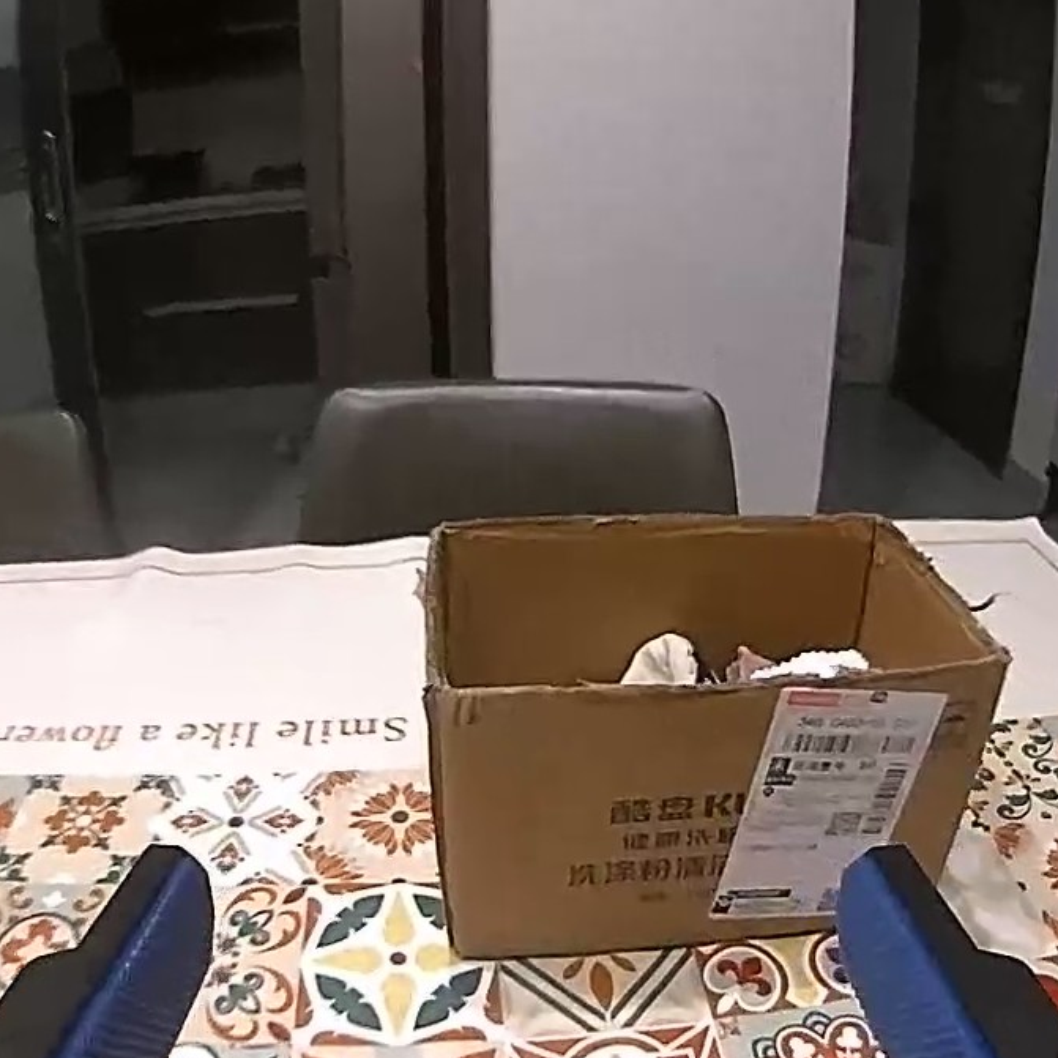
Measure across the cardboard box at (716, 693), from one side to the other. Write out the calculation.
Actual size ~ 20.4 cm
Edges: (712, 518), (723, 939)
Size in pixels = sqrt((723 - 712)**2 + (939 - 518)**2) = 421 px
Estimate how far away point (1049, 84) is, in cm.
229.2
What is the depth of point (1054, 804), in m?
0.497
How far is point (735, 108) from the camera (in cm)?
136.6
